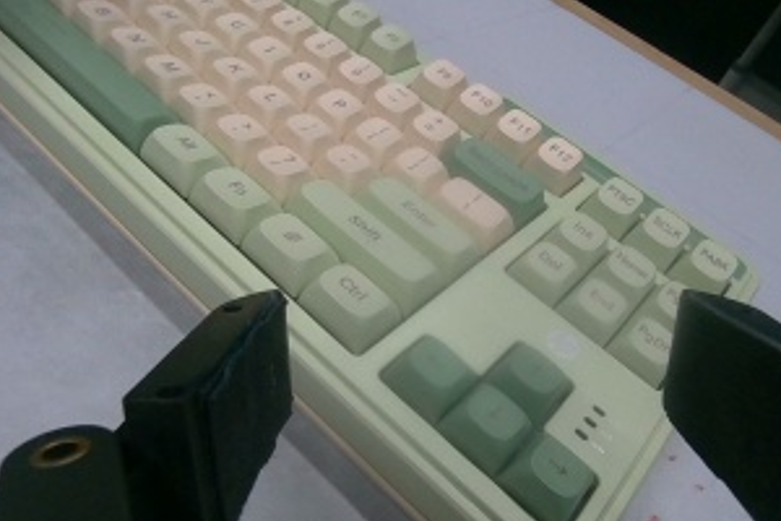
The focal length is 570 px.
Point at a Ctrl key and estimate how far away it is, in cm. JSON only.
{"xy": [344, 300], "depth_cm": 14.6}
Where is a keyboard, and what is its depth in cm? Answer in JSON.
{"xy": [295, 152], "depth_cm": 18.3}
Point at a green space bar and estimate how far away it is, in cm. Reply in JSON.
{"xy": [87, 71], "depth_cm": 17.6}
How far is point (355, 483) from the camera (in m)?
0.146
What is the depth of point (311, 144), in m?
0.182
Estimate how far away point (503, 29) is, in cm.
36.7
